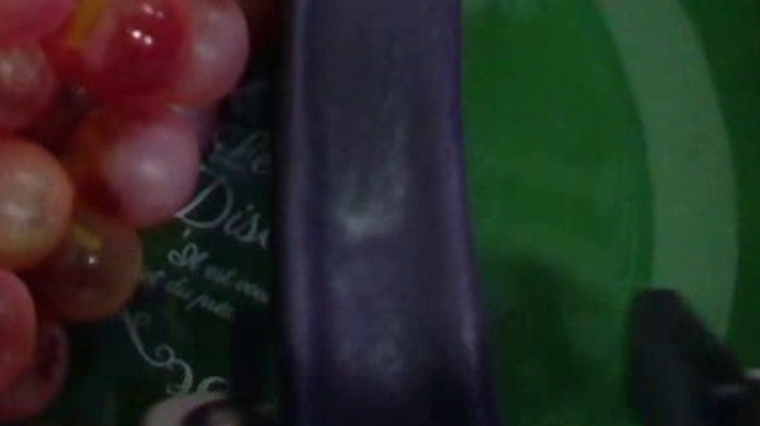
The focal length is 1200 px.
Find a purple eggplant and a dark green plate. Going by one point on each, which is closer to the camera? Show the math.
Purple eggplant: pixel (383, 139), depth ~ 19.2 cm
Dark green plate: pixel (659, 100), depth ~ 22.7 cm
Depths: 19.2 < 22.7
Closer to the camera: purple eggplant
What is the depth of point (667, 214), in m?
0.227
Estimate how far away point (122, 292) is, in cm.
20.4
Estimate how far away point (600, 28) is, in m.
0.229
